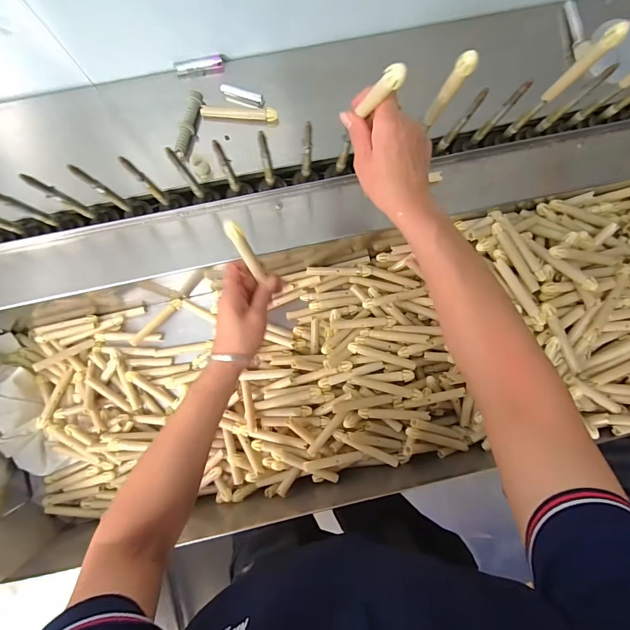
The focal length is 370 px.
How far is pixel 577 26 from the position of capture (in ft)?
1.82

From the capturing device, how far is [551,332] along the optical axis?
528 millimetres

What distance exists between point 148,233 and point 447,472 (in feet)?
2.02

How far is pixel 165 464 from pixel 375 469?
0.35 m

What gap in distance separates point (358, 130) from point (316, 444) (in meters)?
0.44

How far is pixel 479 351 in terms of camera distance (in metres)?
0.34

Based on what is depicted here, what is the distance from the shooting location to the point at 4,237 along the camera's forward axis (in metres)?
0.54

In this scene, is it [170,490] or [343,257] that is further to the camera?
[343,257]

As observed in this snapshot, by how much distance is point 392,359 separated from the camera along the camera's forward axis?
604 mm

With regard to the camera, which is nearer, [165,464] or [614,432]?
[165,464]

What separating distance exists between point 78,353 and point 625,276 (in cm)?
86.8

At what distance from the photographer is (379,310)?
2.110 feet

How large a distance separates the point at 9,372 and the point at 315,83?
0.71m

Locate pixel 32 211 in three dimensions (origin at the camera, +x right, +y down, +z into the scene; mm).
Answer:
(-354, -129, 463)

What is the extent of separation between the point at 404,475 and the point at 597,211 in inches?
20.11

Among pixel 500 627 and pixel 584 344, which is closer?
pixel 500 627

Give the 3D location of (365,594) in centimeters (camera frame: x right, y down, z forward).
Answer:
(3.5, 19.7, 26.0)

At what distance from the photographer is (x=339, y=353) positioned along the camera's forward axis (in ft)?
1.99

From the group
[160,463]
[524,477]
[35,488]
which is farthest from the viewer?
[35,488]

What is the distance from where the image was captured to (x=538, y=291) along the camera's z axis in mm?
548

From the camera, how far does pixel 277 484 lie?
0.58 meters

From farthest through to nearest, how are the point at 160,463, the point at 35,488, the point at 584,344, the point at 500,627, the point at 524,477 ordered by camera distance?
the point at 35,488 → the point at 584,344 → the point at 160,463 → the point at 524,477 → the point at 500,627

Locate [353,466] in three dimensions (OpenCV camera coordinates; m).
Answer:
(0.063, 0.249, 0.608)
